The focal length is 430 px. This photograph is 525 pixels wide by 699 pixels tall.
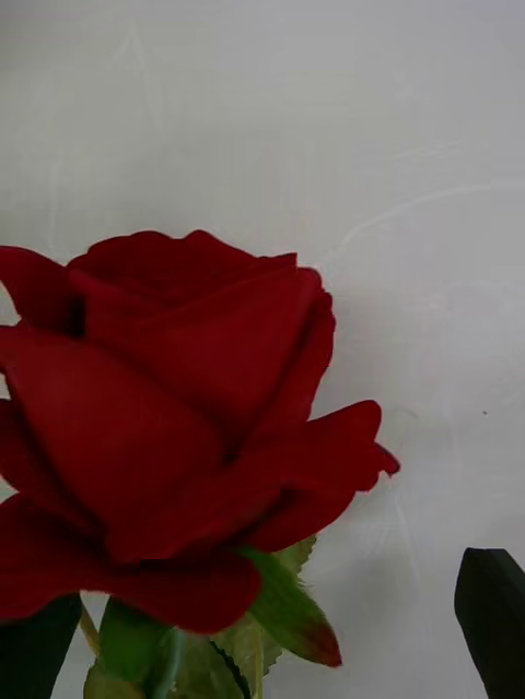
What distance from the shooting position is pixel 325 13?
0.366 feet

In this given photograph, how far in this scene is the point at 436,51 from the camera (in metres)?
0.11

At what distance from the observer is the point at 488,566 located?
87 millimetres

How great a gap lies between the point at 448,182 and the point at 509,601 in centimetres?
10.0

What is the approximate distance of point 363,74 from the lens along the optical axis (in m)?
0.11

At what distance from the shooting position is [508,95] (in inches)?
4.47

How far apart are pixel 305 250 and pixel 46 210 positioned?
0.07 meters

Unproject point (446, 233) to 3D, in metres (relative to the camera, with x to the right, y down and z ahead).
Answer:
(0.052, -0.032, 0.117)

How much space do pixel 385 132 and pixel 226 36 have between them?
0.161ft

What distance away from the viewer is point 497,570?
86 millimetres

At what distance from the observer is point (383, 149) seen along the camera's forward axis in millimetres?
115

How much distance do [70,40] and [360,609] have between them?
17.9 centimetres

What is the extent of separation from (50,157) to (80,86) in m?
0.02

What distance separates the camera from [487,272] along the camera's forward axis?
118mm

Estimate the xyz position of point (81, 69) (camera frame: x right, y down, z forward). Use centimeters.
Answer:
(-4.7, -7.5, 11.3)

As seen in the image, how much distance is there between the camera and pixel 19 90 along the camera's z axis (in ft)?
0.37

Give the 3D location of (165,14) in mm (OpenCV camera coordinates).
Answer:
(-24, -88, 112)
